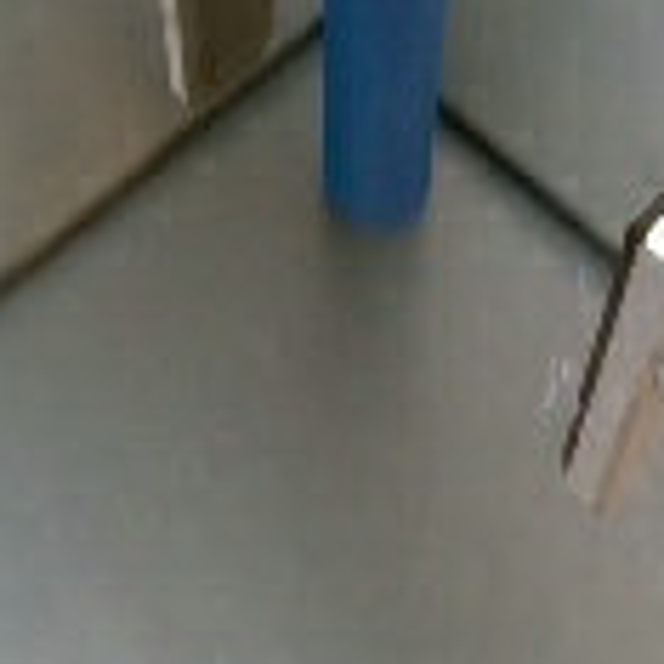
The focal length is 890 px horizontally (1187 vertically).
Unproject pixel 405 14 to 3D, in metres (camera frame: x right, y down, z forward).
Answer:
(0.023, -0.073, 0.279)

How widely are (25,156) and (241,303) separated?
8.2 centimetres

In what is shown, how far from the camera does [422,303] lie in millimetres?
308

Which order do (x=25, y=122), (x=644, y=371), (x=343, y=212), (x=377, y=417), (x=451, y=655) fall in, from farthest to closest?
(x=343, y=212)
(x=25, y=122)
(x=377, y=417)
(x=451, y=655)
(x=644, y=371)

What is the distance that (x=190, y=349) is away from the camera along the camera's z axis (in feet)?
0.975

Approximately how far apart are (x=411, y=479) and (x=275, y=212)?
0.098 m

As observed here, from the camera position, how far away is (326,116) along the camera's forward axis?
12.57 inches

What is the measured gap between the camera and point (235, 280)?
313 millimetres

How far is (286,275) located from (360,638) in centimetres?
10.6

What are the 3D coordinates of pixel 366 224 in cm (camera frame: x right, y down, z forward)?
(1.2, -2.9, 32.6)

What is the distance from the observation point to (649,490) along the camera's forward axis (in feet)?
0.893

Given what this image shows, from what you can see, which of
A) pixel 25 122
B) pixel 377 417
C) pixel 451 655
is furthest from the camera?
pixel 25 122

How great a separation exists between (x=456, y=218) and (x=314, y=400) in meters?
0.081

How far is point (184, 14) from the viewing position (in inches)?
5.79

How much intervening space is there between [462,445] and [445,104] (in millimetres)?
114

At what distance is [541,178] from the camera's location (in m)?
0.324

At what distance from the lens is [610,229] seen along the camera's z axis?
0.310 metres

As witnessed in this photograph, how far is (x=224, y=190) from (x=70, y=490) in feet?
0.350

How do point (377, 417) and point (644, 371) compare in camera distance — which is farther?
point (377, 417)

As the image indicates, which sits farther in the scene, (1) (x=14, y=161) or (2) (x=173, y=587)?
(1) (x=14, y=161)

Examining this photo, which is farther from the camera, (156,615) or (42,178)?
(42,178)

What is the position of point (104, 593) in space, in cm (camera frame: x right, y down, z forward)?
(-6.5, 5.7, 25.4)

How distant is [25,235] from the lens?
30.7 cm
